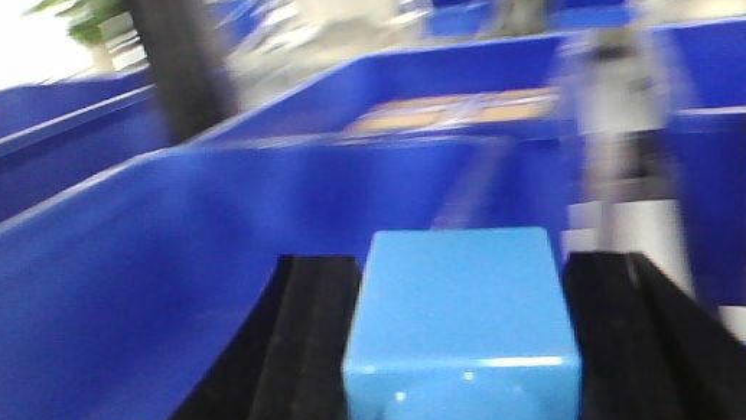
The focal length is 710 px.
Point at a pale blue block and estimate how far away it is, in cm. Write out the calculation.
Pixel: (461, 354)
Opposite edges: (347, 354), (577, 354)
Size in the image = 577 − 347 = 230 px
Real size ≈ 2.7 cm
Distance = focal length × real size / size in the image = 710 × 2.7 / 230 = 8.3 cm
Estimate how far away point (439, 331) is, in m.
0.09
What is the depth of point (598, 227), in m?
0.74
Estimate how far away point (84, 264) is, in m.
0.52
